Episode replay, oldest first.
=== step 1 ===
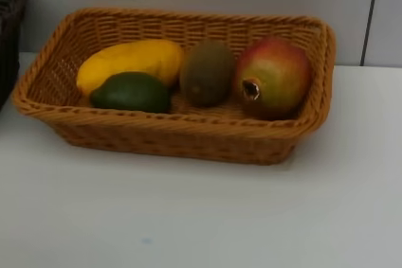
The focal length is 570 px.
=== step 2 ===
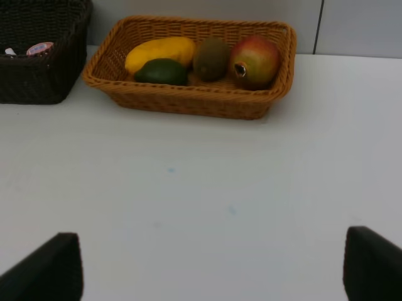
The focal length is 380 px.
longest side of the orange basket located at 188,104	30 cm.
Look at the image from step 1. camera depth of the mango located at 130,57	61 cm.
